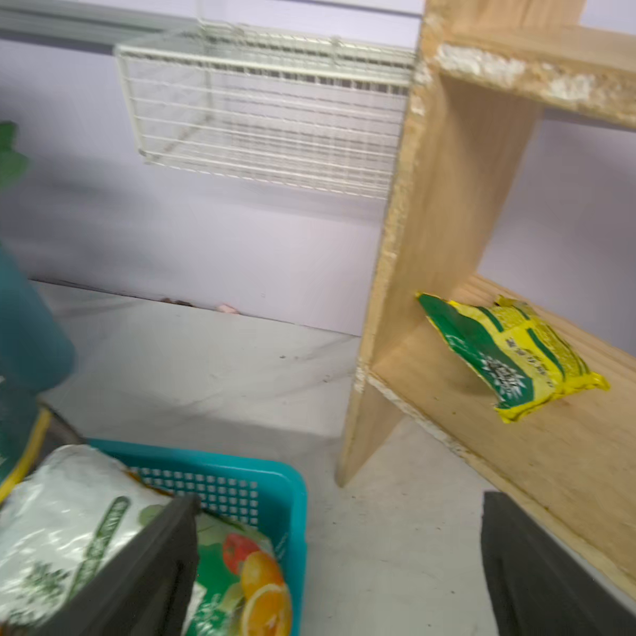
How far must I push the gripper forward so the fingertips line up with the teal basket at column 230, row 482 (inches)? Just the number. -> 7.0
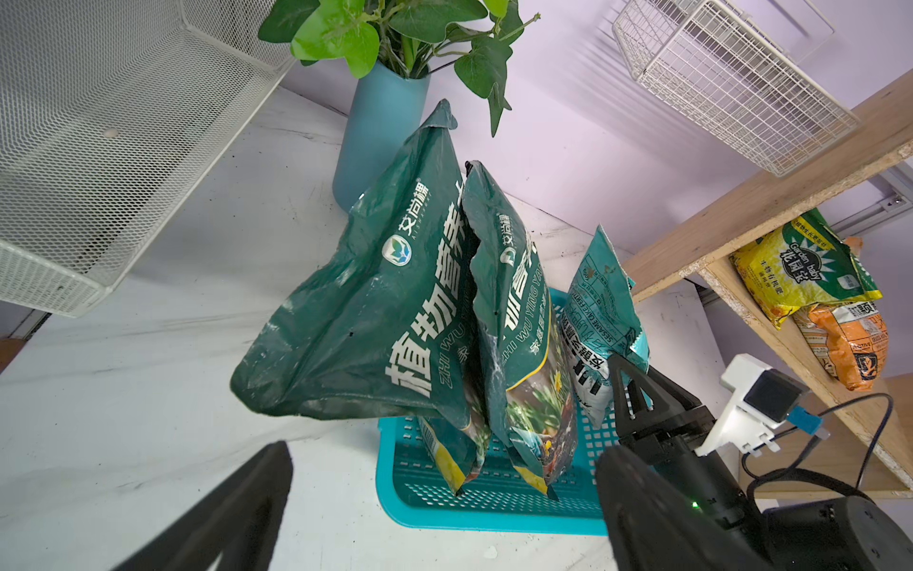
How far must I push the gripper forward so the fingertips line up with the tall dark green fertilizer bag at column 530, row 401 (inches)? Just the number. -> 4.6
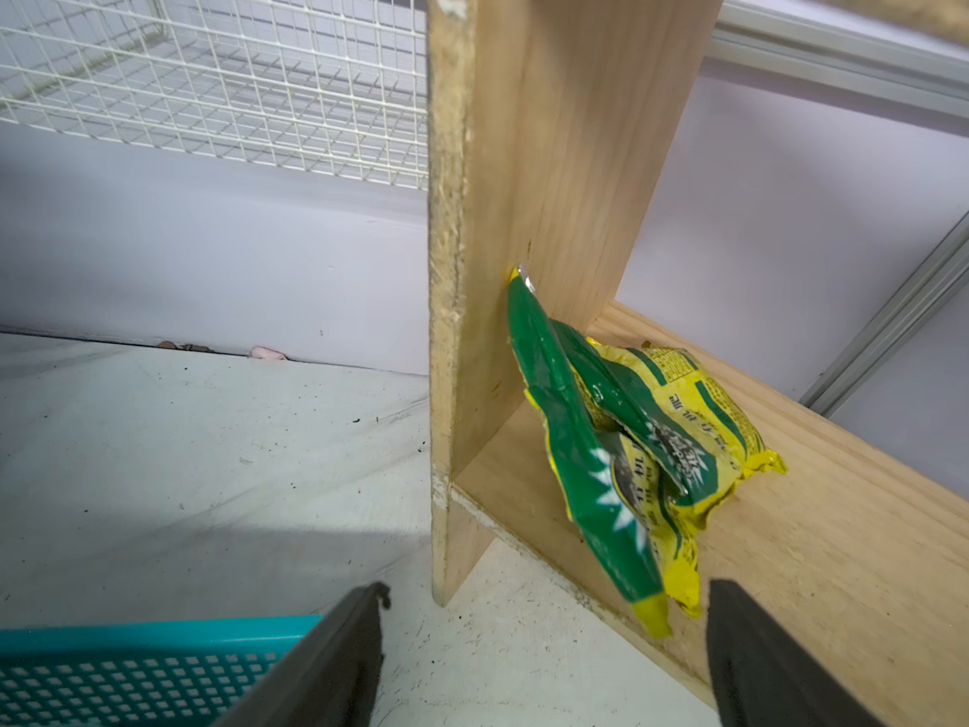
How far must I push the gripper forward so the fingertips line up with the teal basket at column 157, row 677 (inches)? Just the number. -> 3.4
